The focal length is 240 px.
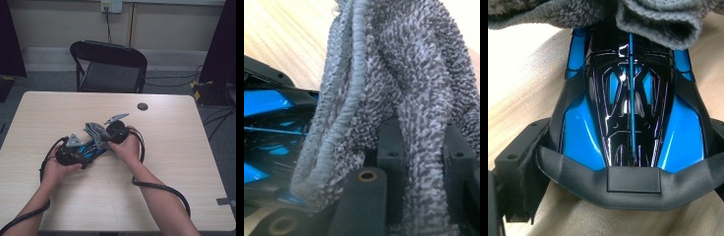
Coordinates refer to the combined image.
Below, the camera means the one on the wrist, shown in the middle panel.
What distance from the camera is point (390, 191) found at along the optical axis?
73 mm

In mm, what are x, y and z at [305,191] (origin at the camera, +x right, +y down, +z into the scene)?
(-19, 25, 85)

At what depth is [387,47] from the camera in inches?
3.67

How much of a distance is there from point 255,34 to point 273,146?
0.400 feet

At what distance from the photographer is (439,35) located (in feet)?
0.321

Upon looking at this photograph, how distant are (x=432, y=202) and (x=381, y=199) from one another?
19mm

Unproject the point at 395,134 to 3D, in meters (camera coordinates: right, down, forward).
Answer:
(0.012, 0.006, 0.086)

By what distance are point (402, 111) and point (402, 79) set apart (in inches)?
0.49

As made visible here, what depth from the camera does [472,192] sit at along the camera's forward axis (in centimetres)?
6.3

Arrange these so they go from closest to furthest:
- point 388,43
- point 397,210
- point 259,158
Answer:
point 397,210 < point 388,43 < point 259,158

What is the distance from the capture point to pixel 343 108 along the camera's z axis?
0.298 feet

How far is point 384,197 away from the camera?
0.198 feet

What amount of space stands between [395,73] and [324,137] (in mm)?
36

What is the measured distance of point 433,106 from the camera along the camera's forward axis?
3.31 inches

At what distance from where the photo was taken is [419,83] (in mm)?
88

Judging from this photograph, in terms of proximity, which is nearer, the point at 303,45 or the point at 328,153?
the point at 328,153

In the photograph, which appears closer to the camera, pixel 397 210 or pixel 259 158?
pixel 397 210
